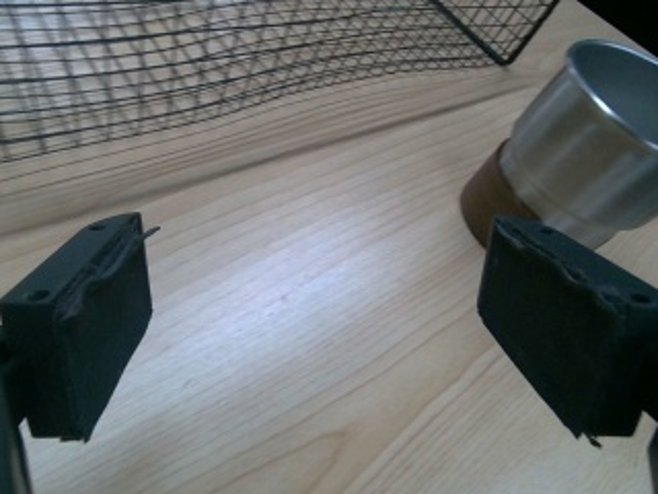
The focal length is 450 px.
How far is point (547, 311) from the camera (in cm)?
8.2
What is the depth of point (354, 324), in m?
0.183
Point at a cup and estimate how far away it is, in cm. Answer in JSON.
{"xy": [611, 145], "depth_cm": 16.2}
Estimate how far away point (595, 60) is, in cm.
20.2
